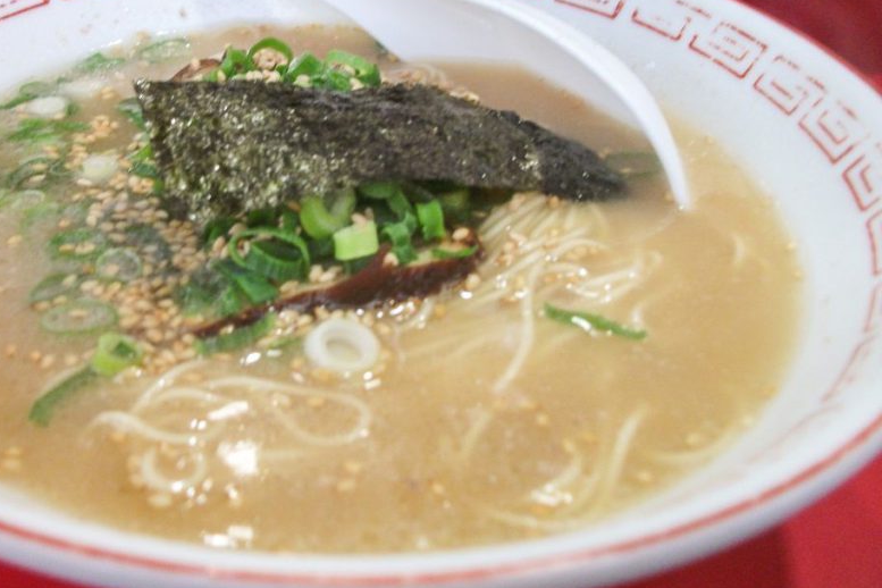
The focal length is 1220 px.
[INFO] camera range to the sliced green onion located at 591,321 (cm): 19
